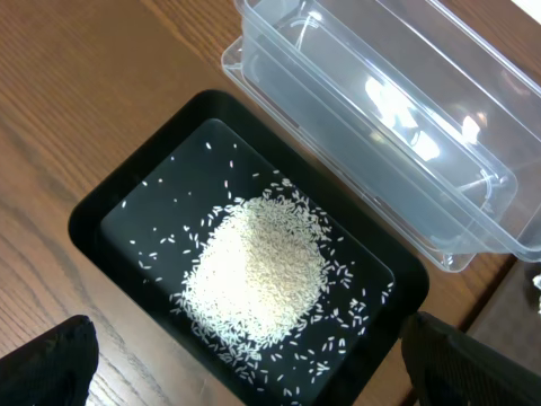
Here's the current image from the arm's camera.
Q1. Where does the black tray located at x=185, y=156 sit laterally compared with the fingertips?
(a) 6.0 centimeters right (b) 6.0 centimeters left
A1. (b) 6.0 centimeters left

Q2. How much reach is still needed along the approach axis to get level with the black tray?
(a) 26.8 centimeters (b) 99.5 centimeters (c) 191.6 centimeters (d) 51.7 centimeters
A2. (a) 26.8 centimeters

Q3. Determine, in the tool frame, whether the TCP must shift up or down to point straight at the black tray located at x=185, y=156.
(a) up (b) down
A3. (b) down

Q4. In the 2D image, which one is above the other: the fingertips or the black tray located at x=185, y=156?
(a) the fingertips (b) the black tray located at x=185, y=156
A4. (b) the black tray located at x=185, y=156

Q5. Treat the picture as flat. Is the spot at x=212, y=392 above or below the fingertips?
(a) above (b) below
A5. (b) below

